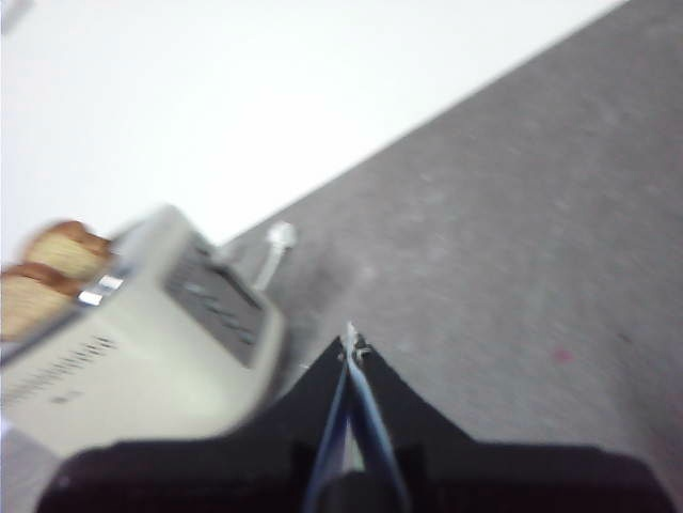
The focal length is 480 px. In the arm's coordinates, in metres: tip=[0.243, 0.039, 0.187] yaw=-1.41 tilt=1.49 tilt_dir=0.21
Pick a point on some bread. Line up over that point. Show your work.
Bread: at (36, 291)
Going straight down, the gripper lands: below the picture
Error right in the picture ≈ -0.276 m
Error up in the picture ≈ 0.228 m
Picture right, in the arm's axes = (cos(yaw), sin(yaw)) = (cos(-1.41), sin(-1.41)) = (0.160, -0.987)
Picture up, in the arm's axes = (-sin(yaw), cos(yaw)) = (0.987, 0.160)
Move = error right · picture right + error up · picture up = -0.276 · (0.160, -0.987) + 0.228 · (0.987, 0.160) = (0.181, 0.309) m
Goal = tip + move = (0.243, 0.039) + (0.181, 0.309) = (0.424, 0.348) m
Length of the move = √(0.181² + 0.309²) = 0.358 m
Lined up before the move (within 0.02 m)? 0.358 ≥ 0.02, so no
